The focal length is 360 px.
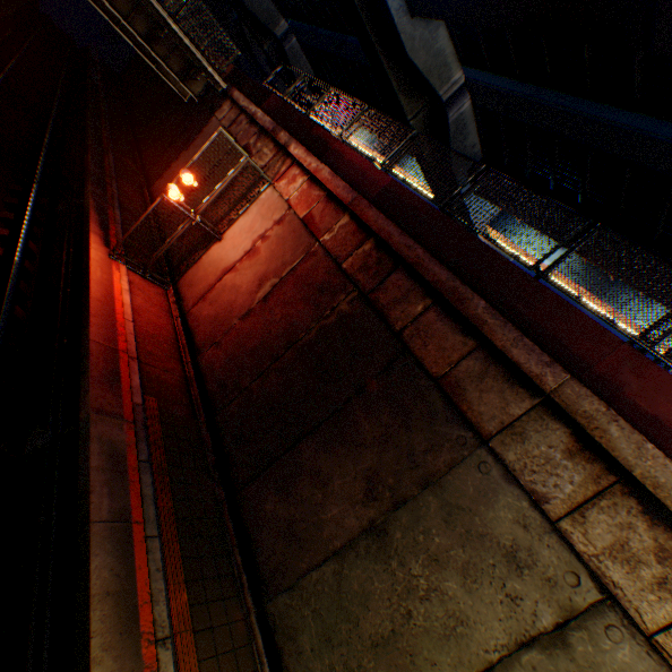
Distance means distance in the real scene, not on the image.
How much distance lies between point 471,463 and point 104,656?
17.0ft

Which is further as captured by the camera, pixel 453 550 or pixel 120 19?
pixel 120 19

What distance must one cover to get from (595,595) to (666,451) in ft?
6.11

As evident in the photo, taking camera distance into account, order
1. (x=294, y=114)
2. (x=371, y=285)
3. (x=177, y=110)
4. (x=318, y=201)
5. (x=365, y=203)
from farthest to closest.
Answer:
(x=177, y=110) → (x=294, y=114) → (x=318, y=201) → (x=365, y=203) → (x=371, y=285)

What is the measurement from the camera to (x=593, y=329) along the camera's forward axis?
5269 mm

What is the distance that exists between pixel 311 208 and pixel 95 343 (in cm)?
610

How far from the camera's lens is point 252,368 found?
8548 mm

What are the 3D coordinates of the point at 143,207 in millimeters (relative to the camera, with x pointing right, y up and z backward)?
(-8407, 5594, -15674)

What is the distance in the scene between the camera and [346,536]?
5.79 metres

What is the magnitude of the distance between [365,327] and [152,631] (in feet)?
18.7

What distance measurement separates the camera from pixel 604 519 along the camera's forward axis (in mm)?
4236

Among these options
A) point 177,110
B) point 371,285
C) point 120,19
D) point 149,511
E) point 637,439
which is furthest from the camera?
point 177,110

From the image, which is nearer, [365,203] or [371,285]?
[371,285]

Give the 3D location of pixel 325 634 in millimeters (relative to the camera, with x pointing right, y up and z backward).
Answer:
(-165, -4463, -5380)

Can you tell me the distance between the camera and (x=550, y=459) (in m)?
4.75

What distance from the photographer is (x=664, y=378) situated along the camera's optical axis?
4.63m

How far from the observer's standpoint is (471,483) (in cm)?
515

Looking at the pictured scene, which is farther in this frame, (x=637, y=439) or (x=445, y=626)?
(x=445, y=626)

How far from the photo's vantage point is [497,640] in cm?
435

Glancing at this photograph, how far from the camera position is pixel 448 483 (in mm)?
5305

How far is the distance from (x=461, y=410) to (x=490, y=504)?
4.37 ft

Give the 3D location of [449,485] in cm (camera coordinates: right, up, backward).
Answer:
(165, -218, -529)

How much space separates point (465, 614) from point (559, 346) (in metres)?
3.86
